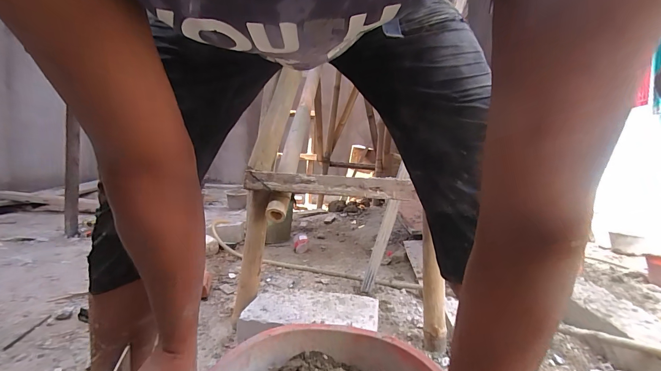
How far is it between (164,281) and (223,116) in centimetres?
26.9

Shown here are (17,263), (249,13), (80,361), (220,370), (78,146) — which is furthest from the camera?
(78,146)

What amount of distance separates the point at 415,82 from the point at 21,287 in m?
1.539

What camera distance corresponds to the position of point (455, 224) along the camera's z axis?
47.6cm

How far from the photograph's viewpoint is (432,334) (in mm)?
823

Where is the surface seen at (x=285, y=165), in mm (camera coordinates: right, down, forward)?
(-142, -64, 1021)

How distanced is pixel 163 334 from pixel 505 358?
0.388 meters

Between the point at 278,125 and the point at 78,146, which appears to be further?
the point at 78,146

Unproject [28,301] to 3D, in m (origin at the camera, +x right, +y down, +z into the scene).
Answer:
(-1.008, 0.388, 1.076)

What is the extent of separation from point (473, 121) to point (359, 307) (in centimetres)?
60.1

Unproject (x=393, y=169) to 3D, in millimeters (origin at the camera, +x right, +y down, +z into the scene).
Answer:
(562, -145, 2868)

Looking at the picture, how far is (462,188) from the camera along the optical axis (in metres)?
0.454

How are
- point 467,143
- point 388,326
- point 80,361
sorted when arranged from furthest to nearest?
point 388,326 > point 80,361 > point 467,143

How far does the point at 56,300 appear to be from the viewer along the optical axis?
1.079m

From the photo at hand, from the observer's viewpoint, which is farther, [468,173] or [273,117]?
[273,117]

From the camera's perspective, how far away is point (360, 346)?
632 millimetres

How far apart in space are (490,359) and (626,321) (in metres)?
0.712

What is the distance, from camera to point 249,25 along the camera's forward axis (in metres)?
0.227

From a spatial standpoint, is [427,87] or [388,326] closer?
[427,87]

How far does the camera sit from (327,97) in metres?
2.780

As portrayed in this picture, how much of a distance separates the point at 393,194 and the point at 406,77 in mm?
388

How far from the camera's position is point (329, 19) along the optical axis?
224 millimetres

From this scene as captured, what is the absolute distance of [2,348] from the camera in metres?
0.797
